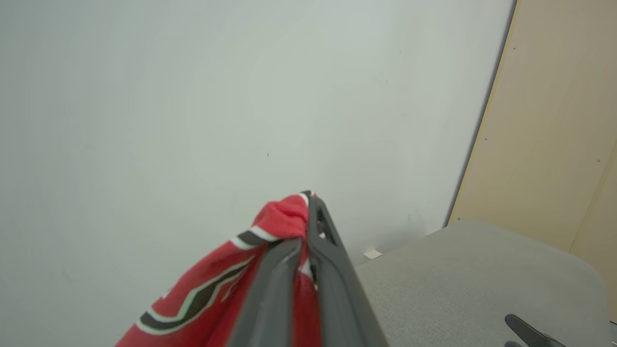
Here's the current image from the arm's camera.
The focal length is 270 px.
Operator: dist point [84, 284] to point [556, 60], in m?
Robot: Just about 1.878 m.
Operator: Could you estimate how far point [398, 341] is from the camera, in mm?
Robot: Maybe 477 mm.
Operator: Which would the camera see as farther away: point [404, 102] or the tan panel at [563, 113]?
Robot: Looks like the tan panel at [563, 113].
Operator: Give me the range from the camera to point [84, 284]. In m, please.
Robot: Maybe 0.455 m.
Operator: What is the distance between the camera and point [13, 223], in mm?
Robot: I'd say 368 mm.
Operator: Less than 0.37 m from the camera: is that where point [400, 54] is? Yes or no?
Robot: No
